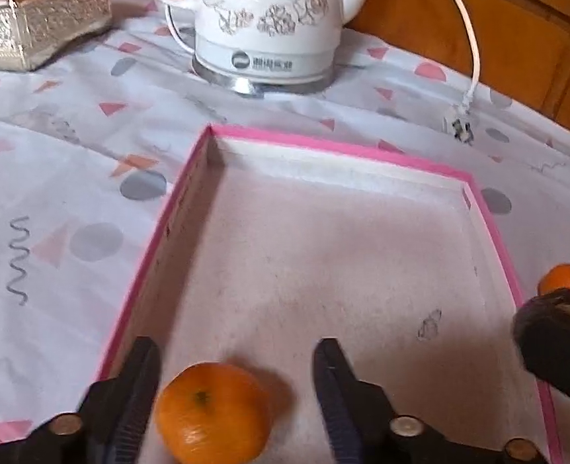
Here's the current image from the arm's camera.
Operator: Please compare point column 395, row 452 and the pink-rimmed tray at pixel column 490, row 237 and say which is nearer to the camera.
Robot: Point column 395, row 452
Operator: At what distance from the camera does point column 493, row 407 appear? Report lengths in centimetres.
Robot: 16.8 cm
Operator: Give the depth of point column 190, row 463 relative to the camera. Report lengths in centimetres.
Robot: 12.2 cm
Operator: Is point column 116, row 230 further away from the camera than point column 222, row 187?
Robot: Nope
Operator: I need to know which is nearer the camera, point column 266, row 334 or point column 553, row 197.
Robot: Point column 266, row 334
